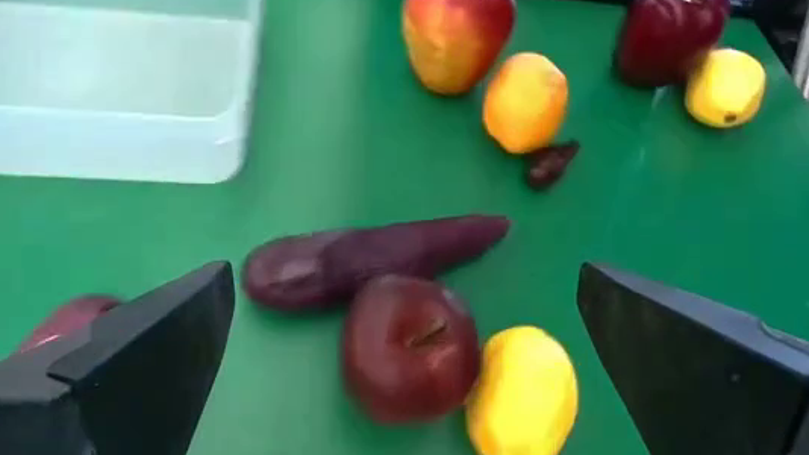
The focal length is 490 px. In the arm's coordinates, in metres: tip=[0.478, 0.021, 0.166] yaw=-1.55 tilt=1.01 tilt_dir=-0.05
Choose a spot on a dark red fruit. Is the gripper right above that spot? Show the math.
Dark red fruit: at (405, 346)
Spot straight below the gripper: (350, 450)
Error right in the image ≈ 0.018 m
Error up in the image ≈ 0.027 m
Image right, in the arm's axes = (cos(yaw), sin(yaw)) = (cos(-1.55), sin(-1.55)) = (0.021, -1.000)
Image up, in the arm's axes = (-sin(yaw), cos(yaw)) = (1.000, 0.021)
Move = error right · image right + error up · image up = 0.018 · (0.021, -1.000) + 0.027 · (1.000, 0.021) = (0.027, -0.017) m
Goal = tip + move = (0.478, 0.021) + (0.027, -0.017) = (0.505, 0.004) m
Length of the move = √(0.027² + (-0.017)²) = 0.032 m
Lined up (within 0.02 m)? 0.032 ≥ 0.02, so no
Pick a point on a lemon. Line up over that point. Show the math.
Lemon: at (520, 393)
Spot straight below the gripper: (350, 450)
Error right in the image ≈ 0.075 m
Error up in the image ≈ 0.017 m
Image right, in the arm's axes = (cos(yaw), sin(yaw)) = (cos(-1.55), sin(-1.55)) = (0.021, -1.000)
Image up, in the arm's axes = (-sin(yaw), cos(yaw)) = (1.000, 0.021)
Move = error right · image right + error up · image up = 0.075 · (0.021, -1.000) + 0.017 · (1.000, 0.021) = (0.019, -0.075) m
Goal = tip + move = (0.478, 0.021) + (0.019, -0.075) = (0.497, -0.054) m
Length of the move = √(0.019² + (-0.075)²) = 0.077 m
Lined up before moving (within 0.02 m)? 0.077 ≥ 0.02, so no
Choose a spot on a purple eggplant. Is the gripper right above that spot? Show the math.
Purple eggplant: at (376, 257)
Spot straight below the gripper: (350, 450)
Error right in the image ≈ 0.010 m
Error up in the image ≈ 0.086 m
Image right, in the arm's axes = (cos(yaw), sin(yaw)) = (cos(-1.55), sin(-1.55)) = (0.021, -1.000)
Image up, in the arm's axes = (-sin(yaw), cos(yaw)) = (1.000, 0.021)
Move = error right · image right + error up · image up = 0.010 · (0.021, -1.000) + 0.086 · (1.000, 0.021) = (0.086, -0.008) m
Goal = tip + move = (0.478, 0.021) + (0.086, -0.008) = (0.564, 0.013) m
Length of the move = √(0.086² + (-0.008)²) = 0.086 m
Lined up (within 0.02 m)? 0.086 ≥ 0.02, so no
